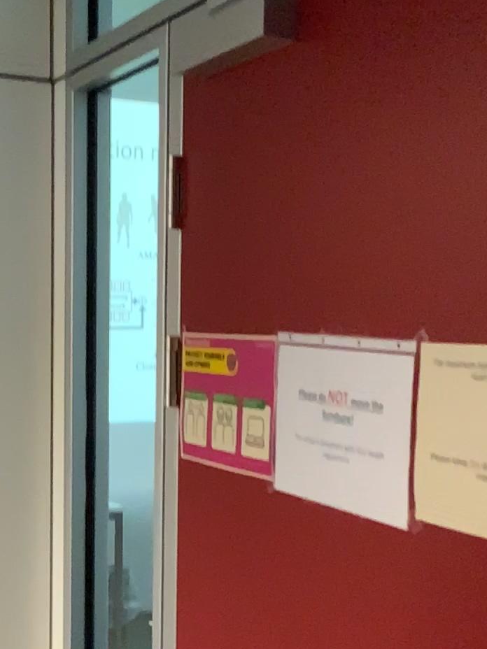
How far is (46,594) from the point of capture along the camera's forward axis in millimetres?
2364

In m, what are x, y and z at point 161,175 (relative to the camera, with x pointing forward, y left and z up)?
(1.93, 0.14, 0.25)

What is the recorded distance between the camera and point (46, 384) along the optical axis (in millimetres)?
2366

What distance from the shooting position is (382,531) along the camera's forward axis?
139 centimetres

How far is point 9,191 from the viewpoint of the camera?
92.5 inches

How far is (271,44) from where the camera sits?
1.65 m

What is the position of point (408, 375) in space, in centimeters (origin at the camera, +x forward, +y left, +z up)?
(135, -20, -6)

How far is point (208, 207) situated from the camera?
1.81 meters

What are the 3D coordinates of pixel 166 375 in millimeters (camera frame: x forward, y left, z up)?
(1930, 133, -87)

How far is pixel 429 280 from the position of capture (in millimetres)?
1326

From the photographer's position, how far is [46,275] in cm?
235

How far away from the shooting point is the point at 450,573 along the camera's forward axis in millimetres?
1278
